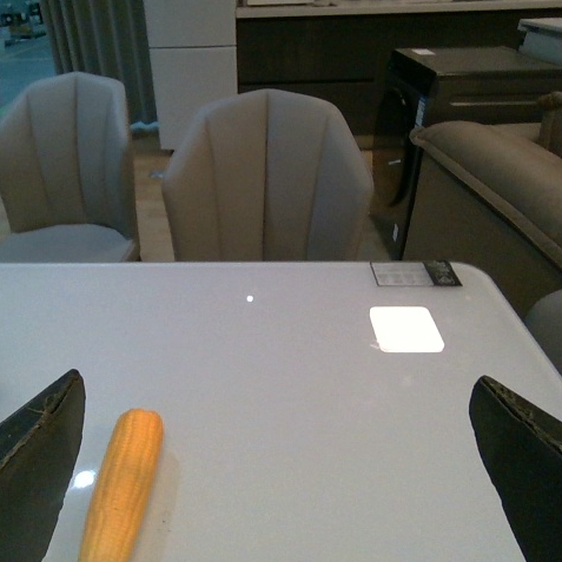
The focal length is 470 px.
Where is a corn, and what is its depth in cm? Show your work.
Position in the image: (123, 480)
Opposite edges: (97, 481), (149, 495)
Apparent size = sqrt((149 - 97)^2 + (495 - 481)^2) = 54 px
Actual size: about 4.8 cm
Depth = focal length * actual size / apparent size = 470 * 4.8 / 54 = 41.8 cm
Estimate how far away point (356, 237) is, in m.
0.993
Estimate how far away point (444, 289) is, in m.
0.766
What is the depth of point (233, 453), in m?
0.498
